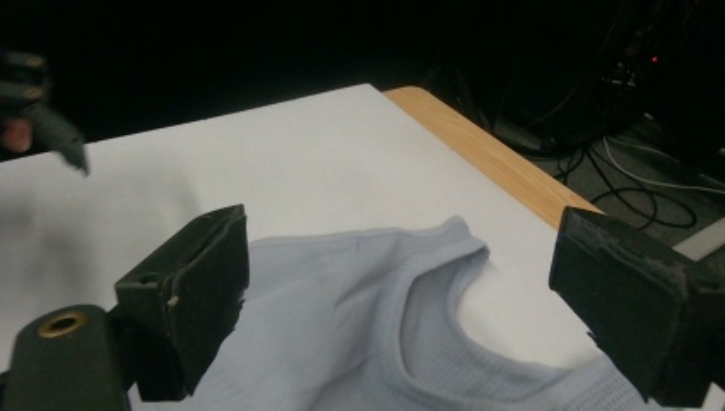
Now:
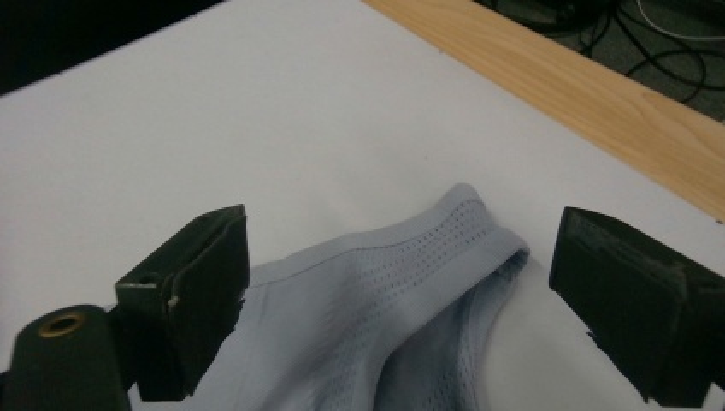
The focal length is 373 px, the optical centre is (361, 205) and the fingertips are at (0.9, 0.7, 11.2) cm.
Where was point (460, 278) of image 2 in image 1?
[443, 256]
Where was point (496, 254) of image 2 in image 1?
[469, 247]
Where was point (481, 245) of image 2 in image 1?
[460, 243]
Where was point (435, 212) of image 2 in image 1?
[439, 228]
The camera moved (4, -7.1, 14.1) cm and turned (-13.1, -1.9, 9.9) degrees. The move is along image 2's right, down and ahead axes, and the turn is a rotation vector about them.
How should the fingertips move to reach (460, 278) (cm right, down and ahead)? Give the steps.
Match in image 1: (443, 256)
Lens distortion: small
With the camera's turn undone = (443, 256) rotated by (13.1, 1.9, -9.9) degrees = (456, 155)
Parallax in y = 155 − 278 = -123 px
Pixels from centre = 155 − 205 = -50 px
Depth = (focal length × move down − pixels from centre × move ahead) / parallax = (373 × (-7.1) − (-50) × 14.1) / (-123) = (-2648.3 − (-705)) / (-123) = -1943.3 / (-123) = 15.8 cm
Right of the camera = (x − centre x) × depth / focal length = (460 − 361) × 15.8 / 373 = 4.2 cm
Down from the camera = (y − centre y) × depth / focal length = (278 − 205) × 15.8 / 373 = 3.1 cm
From the fingertips = (right, down, depth) − fingertips = (4.2, 3.1, 15.8) − (0.9, 0.7, 11.2) = (3.3, 2.4, 4.6) cm
Would closing now pinch that exact spot? no
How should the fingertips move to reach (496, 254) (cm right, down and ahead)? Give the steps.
Match in image 1: (469, 247)
Lens distortion: small
With the camera's turn undone = (469, 247) rotated by (13.1, 1.9, -9.9) degrees = (482, 141)
Parallax in y = 141 − 254 = -113 px
Pixels from centre = 141 − 205 = -64 px
Depth = (focal length × move down − pixels from centre × move ahead) / parallax = (373 × (-7.1) − (-64) × 14.1) / (-113) = (-2648.3 − (-902.4)) / (-113) = -1745.9 / (-113) = 15.5 cm
Right of the camera = (x − centre x) × depth / focal length = (496 − 361) × 15.5 / 373 = 5.6 cm
Down from the camera = (y − centre y) × depth / focal length = (254 − 205) × 15.5 / 373 = 2.0 cm
From the fingertips = (right, down, depth) − fingertips = (5.6, 2.0, 15.5) − (0.9, 0.7, 11.2) = (4.7, 1.3, 4.3) cm
Would closing now pinch that exact spot? no
